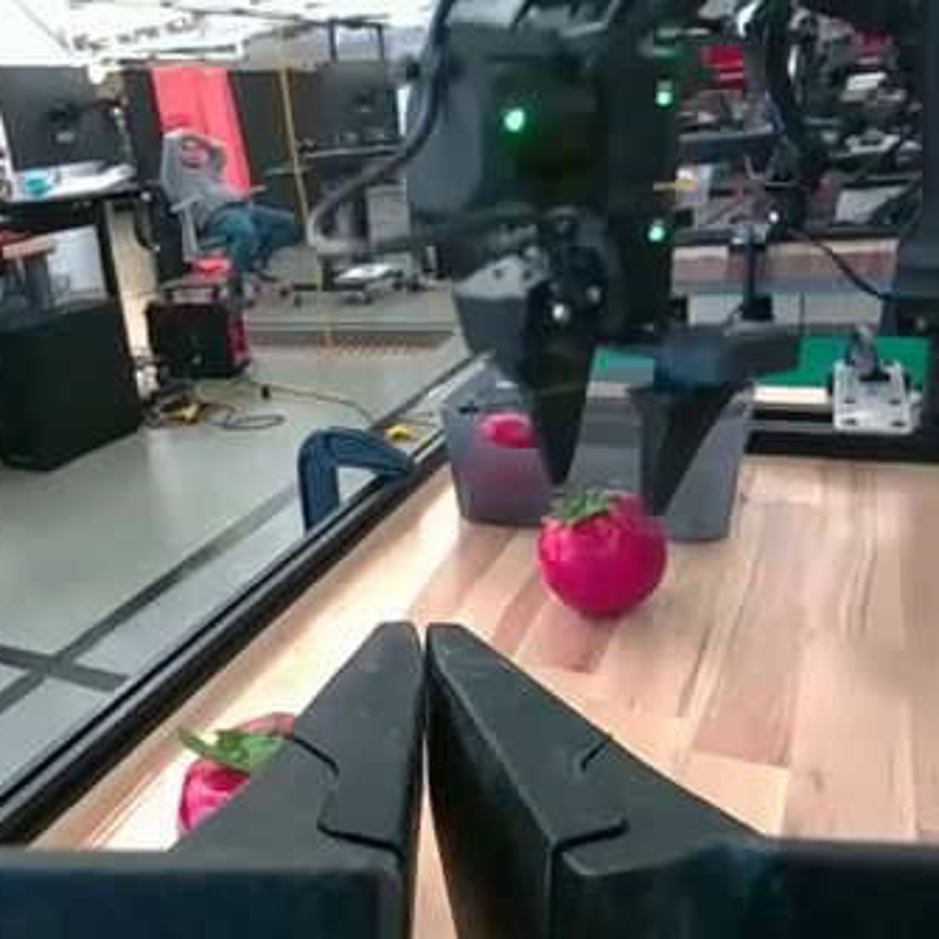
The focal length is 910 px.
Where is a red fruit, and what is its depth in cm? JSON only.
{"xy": [604, 547], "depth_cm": 46.8}
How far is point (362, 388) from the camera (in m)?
4.328
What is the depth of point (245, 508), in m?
3.146
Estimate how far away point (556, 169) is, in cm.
38.3
